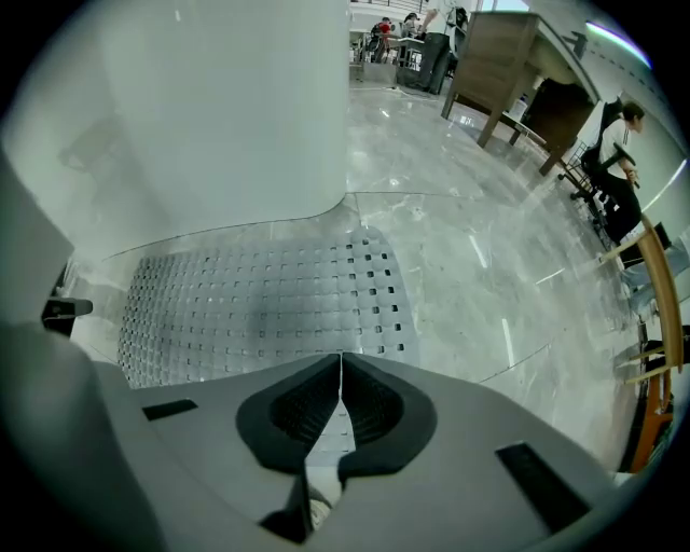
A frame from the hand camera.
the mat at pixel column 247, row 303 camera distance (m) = 0.235
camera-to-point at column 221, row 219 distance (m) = 0.281
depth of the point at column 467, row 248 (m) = 0.285
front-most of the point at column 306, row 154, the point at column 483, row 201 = point at column 306, row 154
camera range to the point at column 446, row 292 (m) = 0.248
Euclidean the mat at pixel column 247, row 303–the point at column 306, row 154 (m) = 0.245
